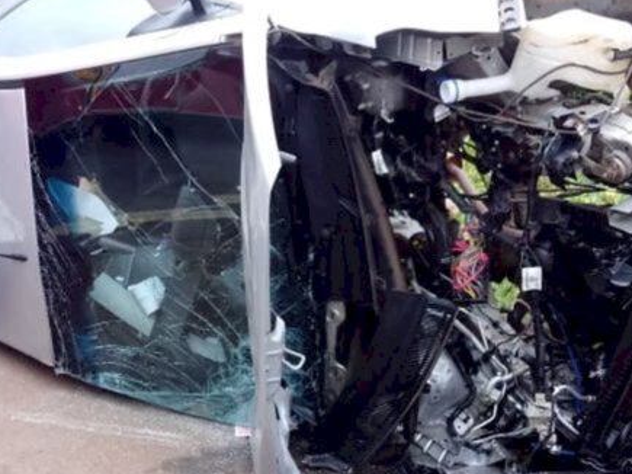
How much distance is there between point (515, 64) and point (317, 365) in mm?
1168

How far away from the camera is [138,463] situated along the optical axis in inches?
143

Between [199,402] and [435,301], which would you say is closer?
[435,301]

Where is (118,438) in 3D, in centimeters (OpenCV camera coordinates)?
(-68, 69, 378)

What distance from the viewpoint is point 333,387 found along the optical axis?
3583 millimetres

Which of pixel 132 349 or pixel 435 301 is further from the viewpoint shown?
pixel 132 349

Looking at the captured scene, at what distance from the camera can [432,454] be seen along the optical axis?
141 inches

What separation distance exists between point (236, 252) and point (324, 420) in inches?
24.2

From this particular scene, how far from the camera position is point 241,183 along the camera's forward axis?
10.5 feet

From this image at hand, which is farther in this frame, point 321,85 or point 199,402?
point 199,402

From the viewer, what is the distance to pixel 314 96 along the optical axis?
325 centimetres

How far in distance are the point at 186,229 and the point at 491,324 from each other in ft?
3.43

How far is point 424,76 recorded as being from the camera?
329 centimetres

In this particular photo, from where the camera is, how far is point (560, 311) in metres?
3.42

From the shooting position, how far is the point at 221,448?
3743mm

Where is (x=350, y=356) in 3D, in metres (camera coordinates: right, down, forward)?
(0.11, 0.38, 3.48)

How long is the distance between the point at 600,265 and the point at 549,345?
0.34 meters

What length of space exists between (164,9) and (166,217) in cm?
72

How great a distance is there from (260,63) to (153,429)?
1.55 m

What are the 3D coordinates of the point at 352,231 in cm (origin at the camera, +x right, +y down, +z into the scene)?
(11, -2, 333)

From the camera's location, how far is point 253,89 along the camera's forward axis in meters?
2.84
